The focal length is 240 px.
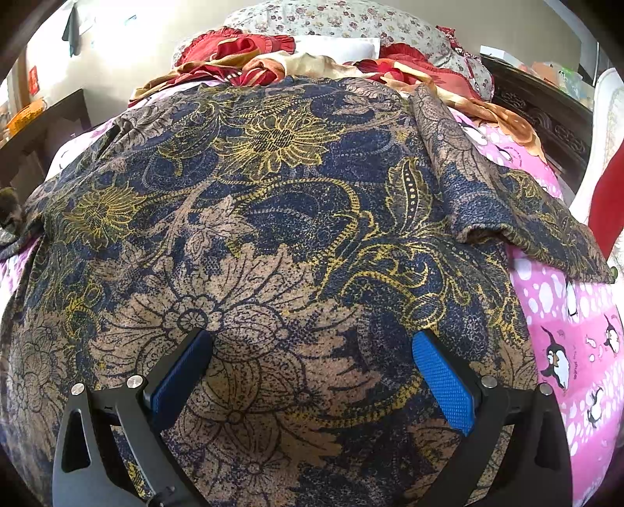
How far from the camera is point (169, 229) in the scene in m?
0.143

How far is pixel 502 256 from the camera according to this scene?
12.1 cm

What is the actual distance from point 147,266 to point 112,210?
8.9 cm

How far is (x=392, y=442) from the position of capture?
0.074 meters

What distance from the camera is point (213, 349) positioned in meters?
0.098

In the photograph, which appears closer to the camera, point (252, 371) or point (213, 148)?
point (252, 371)

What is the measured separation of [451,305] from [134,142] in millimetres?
330

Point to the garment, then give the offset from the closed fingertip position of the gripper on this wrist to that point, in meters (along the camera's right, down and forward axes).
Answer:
[272, 242], offset (-0.023, -0.047, 0.003)

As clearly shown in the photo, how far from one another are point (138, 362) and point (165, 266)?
6.0 centimetres

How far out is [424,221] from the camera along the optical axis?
0.441 ft

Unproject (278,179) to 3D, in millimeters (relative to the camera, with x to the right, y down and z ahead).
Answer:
(-23, -56, 157)

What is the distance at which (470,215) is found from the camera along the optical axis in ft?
0.361

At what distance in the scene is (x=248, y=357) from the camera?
0.317ft

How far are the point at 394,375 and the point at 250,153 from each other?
17.9 centimetres

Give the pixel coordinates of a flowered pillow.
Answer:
(332, 19)

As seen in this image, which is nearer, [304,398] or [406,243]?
[304,398]

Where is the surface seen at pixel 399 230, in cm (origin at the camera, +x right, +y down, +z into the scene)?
(5.1, -1.8, 13.4)

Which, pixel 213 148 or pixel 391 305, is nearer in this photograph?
pixel 391 305

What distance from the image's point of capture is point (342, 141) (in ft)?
0.543
